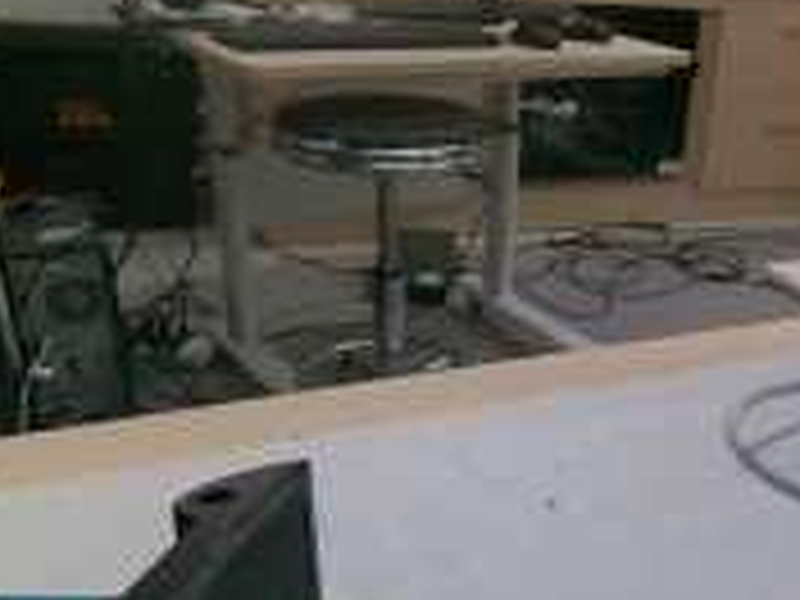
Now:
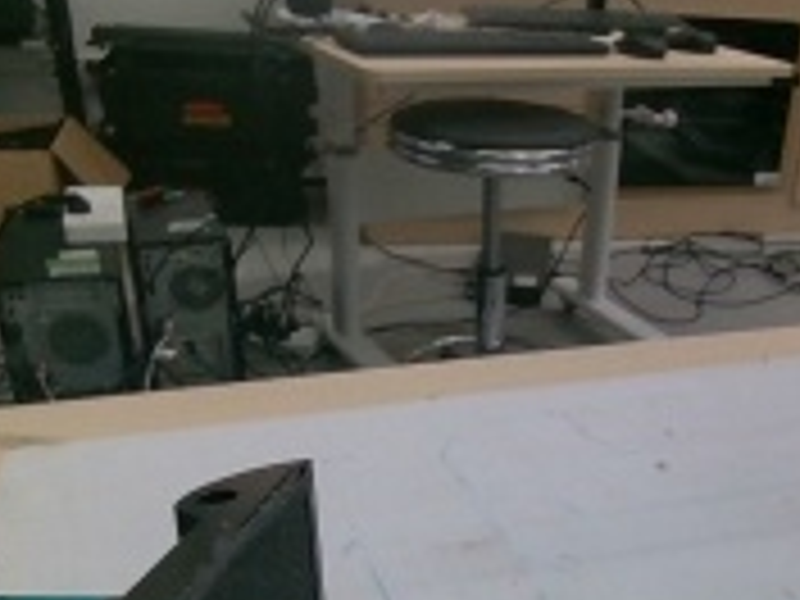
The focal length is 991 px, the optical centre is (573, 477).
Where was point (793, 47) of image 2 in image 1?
[690, 35]
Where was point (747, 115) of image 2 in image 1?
[647, 105]
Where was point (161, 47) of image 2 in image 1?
[29, 43]
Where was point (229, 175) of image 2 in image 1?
[112, 176]
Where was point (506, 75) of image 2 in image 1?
[394, 68]
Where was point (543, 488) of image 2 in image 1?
[419, 539]
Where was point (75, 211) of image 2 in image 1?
out of view
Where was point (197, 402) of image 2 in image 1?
[28, 453]
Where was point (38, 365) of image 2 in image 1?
out of view
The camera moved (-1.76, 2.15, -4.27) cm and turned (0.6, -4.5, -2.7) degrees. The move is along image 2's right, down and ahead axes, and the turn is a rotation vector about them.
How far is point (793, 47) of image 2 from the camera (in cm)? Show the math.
In image 1: (690, 35)
Lens distortion: small
With the camera's turn undone = (690, 35) rotated by (-0.6, 4.5, 2.7) degrees = (790, 49)
Parallax in x = 790 - 793 = -3 px, too small to triangulate
Depth by eye ≈ 277.7 cm
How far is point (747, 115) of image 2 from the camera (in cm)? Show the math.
In image 1: (647, 105)
Lens distortion: small
With the camera's turn undone = (647, 105) rotated by (-0.6, 4.5, 2.7) degrees = (743, 119)
Parallax in x = 743 - 747 = -4 px, too small to triangulate
Depth by eye ≈ 282.3 cm
